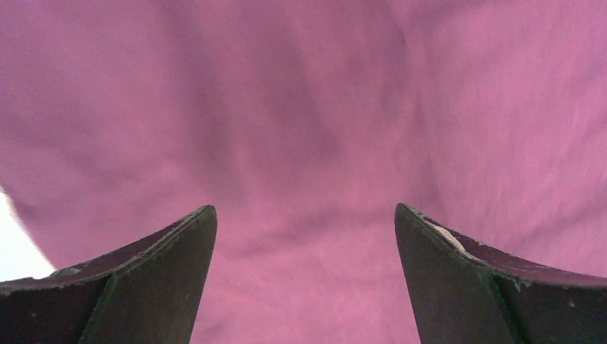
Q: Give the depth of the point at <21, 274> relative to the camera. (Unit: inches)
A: Roughly 9.1 inches.
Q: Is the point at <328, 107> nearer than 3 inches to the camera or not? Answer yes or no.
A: No.
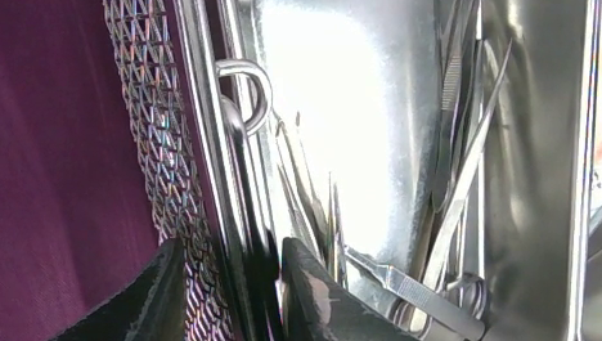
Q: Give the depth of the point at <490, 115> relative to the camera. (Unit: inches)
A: Roughly 9.9 inches.
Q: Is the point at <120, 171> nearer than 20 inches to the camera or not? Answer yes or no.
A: Yes.
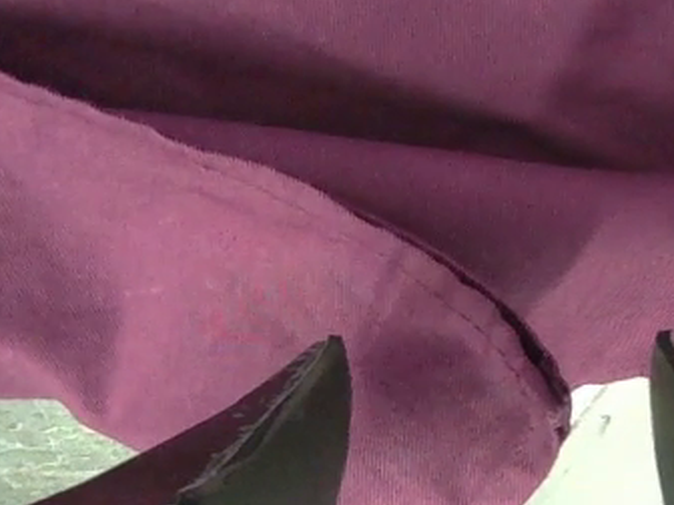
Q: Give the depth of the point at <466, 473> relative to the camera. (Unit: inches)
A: Roughly 5.8 inches.
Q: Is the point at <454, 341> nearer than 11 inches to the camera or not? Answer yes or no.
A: Yes.
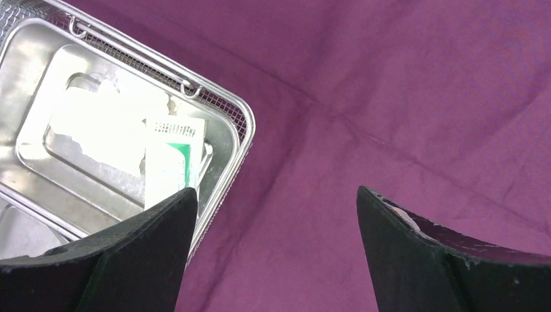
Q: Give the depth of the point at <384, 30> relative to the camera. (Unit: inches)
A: Roughly 10.9 inches.
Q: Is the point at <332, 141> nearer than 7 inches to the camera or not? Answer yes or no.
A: No.
